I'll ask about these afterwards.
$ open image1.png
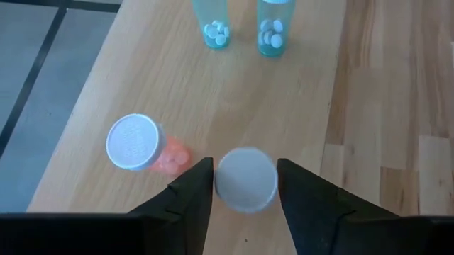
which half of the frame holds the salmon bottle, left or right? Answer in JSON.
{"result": "left"}

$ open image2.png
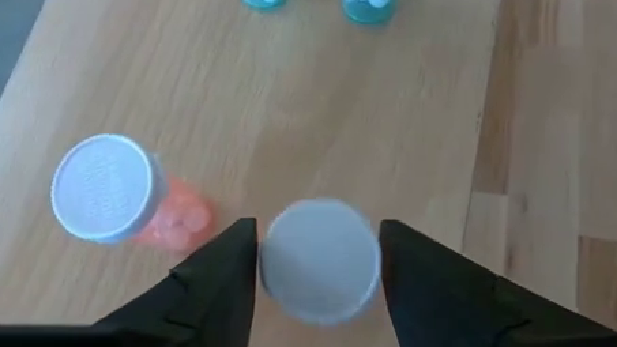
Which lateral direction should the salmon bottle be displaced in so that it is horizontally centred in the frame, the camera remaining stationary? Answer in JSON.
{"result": "right"}

